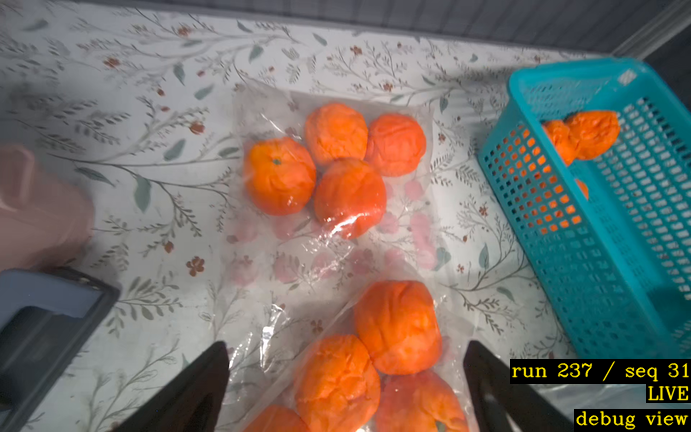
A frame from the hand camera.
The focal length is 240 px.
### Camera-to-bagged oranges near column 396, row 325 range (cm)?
18

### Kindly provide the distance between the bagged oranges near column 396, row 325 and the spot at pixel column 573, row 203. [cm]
20

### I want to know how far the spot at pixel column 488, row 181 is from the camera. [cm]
34

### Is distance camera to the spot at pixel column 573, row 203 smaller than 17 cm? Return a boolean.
False

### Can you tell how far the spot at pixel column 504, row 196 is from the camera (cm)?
32

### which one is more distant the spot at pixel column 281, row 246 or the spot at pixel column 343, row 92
spot at pixel column 343, row 92

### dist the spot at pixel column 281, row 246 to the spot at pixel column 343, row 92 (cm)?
22

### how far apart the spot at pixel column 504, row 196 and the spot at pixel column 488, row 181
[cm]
3

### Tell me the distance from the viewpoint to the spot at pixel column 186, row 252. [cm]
24

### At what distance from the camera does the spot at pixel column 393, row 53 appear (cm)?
39

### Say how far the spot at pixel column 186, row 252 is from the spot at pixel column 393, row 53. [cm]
39

